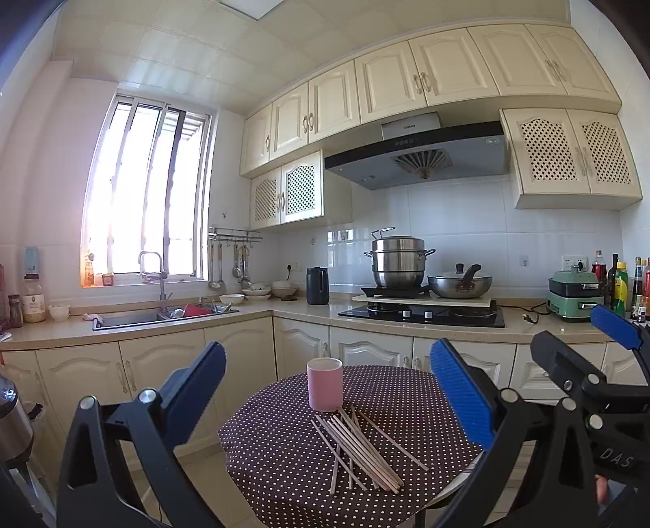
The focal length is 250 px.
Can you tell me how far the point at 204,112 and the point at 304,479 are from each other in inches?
91.48

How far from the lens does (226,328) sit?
1160 millimetres

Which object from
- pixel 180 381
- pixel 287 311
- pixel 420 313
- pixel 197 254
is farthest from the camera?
pixel 197 254

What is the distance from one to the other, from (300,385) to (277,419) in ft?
0.580

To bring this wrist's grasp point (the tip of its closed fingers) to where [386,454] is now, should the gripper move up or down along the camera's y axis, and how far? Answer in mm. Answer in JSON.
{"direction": "down", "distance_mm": 289}

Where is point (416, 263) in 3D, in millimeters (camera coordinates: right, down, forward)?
(435, -36, 1159)

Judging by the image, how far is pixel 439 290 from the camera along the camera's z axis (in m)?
1.029

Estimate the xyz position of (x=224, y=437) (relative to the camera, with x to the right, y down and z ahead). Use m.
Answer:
(-0.206, 0.335, 0.389)

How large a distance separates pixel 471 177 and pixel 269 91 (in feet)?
5.214

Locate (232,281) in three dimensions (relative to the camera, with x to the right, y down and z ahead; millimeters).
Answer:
(-726, 77, 1826)

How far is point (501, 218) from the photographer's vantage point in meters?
1.126

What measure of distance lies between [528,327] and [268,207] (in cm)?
179.0

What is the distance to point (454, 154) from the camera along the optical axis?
38.17 inches

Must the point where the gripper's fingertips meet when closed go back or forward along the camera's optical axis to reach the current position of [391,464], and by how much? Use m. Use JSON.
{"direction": "forward", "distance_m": 0.186}

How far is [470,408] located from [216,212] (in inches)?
76.20

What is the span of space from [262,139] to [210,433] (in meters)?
1.985

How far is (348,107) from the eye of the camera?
1.204m

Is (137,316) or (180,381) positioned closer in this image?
(180,381)

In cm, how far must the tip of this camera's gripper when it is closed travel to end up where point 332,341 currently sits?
105.9

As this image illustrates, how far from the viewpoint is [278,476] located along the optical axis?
296 millimetres

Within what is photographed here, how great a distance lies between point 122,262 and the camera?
122.8cm

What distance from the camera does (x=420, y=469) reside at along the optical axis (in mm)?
291

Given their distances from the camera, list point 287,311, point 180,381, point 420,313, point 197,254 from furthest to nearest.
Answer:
1. point 197,254
2. point 287,311
3. point 420,313
4. point 180,381

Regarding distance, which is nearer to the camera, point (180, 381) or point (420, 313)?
point (180, 381)

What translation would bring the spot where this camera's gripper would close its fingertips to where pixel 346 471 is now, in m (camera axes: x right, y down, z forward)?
(0.031, 0.291, 0.177)

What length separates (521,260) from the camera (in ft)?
3.490
